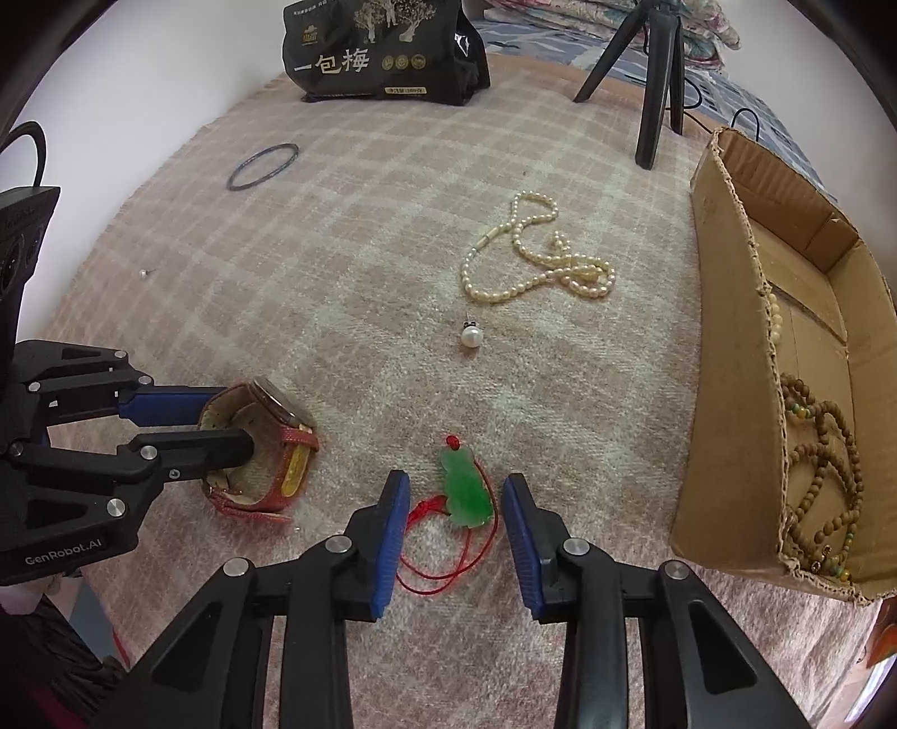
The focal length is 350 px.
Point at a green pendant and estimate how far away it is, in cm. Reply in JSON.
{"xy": [468, 504], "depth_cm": 11.7}
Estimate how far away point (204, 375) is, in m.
0.149
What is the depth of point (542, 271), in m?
0.154
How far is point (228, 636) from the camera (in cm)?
4.2
